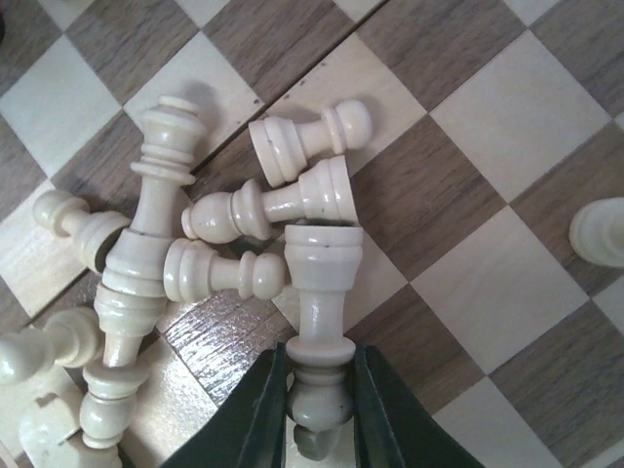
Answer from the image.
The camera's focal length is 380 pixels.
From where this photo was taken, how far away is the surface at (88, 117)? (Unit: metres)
Roughly 0.108 metres.
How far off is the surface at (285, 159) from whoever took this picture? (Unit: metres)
Roughly 0.087 metres.
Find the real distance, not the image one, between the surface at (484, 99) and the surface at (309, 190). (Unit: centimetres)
Roughly 4.9 centimetres.
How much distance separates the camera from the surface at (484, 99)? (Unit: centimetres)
Roughly 9.3 centimetres.
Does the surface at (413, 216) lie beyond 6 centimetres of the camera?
Yep.
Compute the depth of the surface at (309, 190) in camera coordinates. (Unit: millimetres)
Roughly 86 millimetres.
